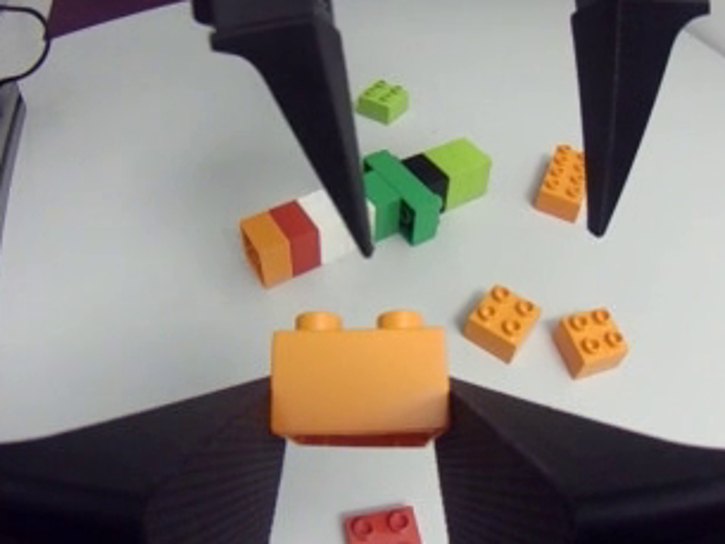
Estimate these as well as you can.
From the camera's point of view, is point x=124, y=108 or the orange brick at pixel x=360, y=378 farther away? point x=124, y=108
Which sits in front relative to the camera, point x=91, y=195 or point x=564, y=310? point x=564, y=310
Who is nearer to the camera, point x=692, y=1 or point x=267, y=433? point x=267, y=433
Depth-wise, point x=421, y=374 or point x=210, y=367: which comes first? point x=421, y=374
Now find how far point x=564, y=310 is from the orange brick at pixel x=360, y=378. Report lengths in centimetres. roughly 24.7cm
